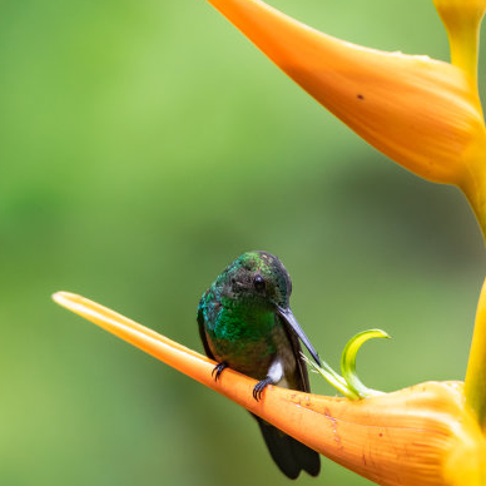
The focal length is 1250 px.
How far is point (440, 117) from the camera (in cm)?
29.9
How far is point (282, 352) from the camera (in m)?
0.469
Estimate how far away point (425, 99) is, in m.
0.299
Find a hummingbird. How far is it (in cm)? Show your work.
Location: (258, 341)
Edge pixels: (236, 261), (298, 474)
Size in the image = √((298 − 236)² + (474 − 261)²) = 222 px
Physical size ≈ 8.1 cm
Distance from the camera = focal length × physical size / size in the image = 1250 × 8.1 / 222 = 45.6 cm
